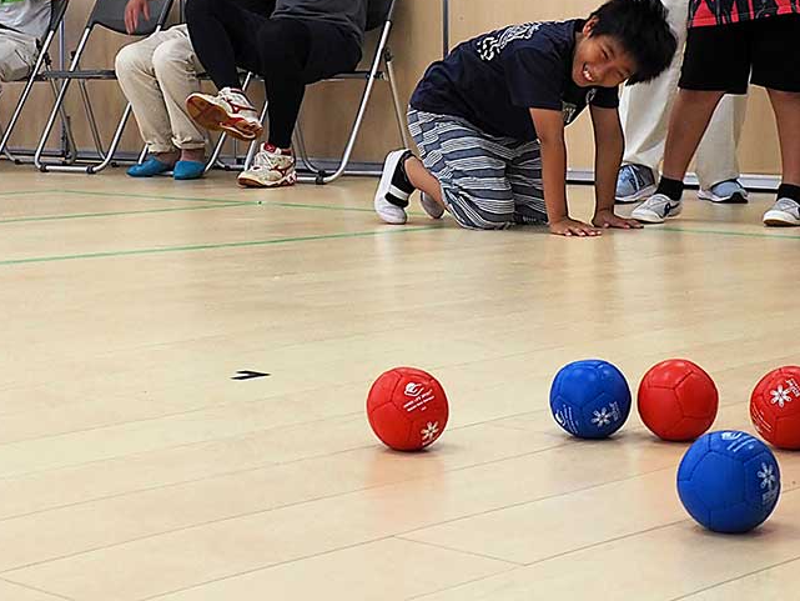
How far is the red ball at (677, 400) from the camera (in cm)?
165.4
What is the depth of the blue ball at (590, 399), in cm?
166.2
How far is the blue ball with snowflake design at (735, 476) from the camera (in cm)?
128.4
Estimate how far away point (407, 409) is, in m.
1.60
